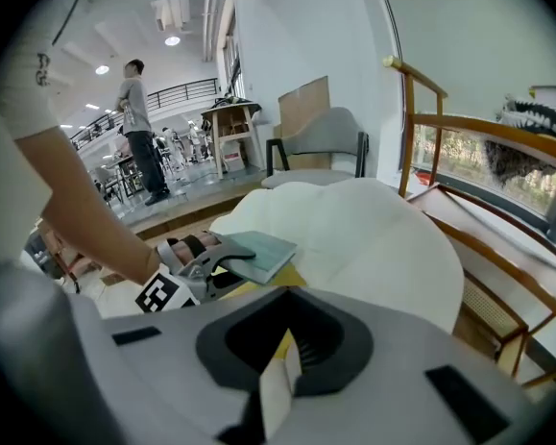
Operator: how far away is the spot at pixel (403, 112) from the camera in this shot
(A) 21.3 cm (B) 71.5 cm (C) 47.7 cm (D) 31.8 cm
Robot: C
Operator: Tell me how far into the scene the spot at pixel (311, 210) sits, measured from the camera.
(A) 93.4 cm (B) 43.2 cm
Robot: B
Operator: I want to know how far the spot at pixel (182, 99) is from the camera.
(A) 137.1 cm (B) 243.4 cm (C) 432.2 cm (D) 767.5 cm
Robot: C
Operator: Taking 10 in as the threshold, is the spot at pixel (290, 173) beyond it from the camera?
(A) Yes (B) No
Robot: A
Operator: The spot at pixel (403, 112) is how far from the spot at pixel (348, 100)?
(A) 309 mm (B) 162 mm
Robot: A
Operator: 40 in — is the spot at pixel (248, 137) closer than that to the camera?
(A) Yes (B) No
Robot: B
